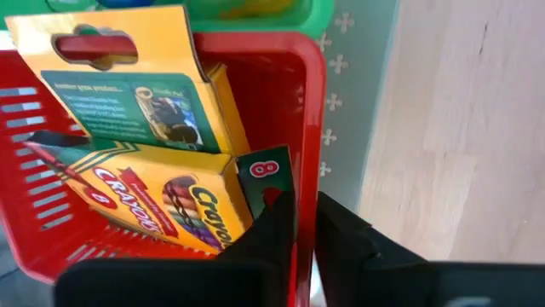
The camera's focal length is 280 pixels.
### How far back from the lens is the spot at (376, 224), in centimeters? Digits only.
29.3

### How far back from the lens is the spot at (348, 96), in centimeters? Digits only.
26.1

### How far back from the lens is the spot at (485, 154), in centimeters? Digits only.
23.9

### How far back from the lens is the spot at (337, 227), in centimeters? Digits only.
7.4

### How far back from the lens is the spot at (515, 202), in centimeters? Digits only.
24.3

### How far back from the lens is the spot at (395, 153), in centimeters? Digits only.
26.4

